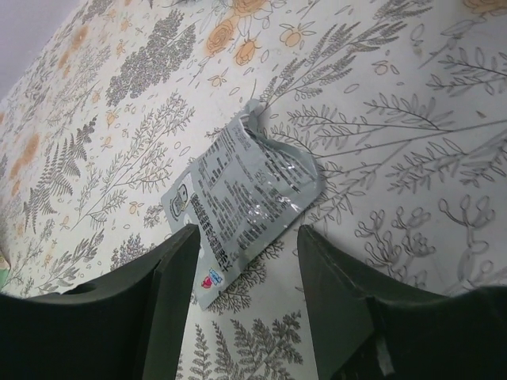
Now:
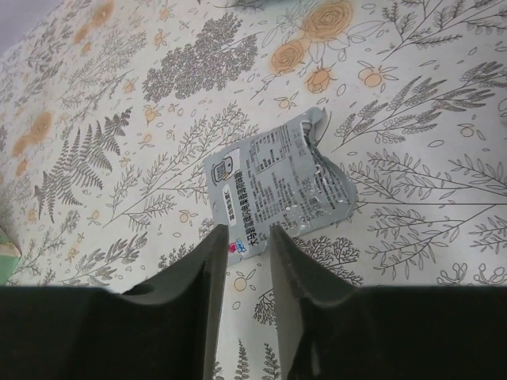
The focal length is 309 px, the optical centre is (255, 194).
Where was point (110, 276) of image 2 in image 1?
[74, 276]
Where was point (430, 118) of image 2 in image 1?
[345, 63]
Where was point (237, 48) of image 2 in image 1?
[179, 40]
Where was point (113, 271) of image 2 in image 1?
[77, 270]
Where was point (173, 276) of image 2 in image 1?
on the gripper
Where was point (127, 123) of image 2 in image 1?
[93, 130]
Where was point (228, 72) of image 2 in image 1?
[172, 64]
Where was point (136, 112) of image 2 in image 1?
[100, 119]
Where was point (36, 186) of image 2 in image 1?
[24, 202]
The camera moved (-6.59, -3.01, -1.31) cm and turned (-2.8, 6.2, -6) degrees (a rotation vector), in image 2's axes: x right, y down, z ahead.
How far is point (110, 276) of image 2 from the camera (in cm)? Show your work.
Same point in image 1: (74, 276)
Lens distortion: small
Corrected for the turn = (74, 276) rotated by (2.8, -6.2, 6) degrees = (21, 243)
Disparity in x = 21 - 110 = -89 px
Pixels from centre = 21 - 255 = -234 px
Depth = (focal length * move right - pixels from centre * move ahead) / disparity = (309 * (-6.59) - (-234) * (-1.31)) / (-89) = (-2036.31 - 306.54) / (-89) = -2342.85 / (-89) = 26.3 cm
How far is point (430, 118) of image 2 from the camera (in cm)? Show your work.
Same point in image 1: (345, 63)
Lens distortion: small
Corrected for the turn = (345, 63) rotated by (2.8, -6.2, 6) degrees = (325, 57)
Disparity in x = 325 - 430 = -105 px
Pixels from centre = 325 - 255 = 70 px
Depth = (focal length * move right - pixels from centre * move ahead) / disparity = (309 * (-6.59) - 70 * (-1.31)) / (-105) = (-2036.31 - (-91.7)) / (-105) = -1944.61 / (-105) = 18.5 cm
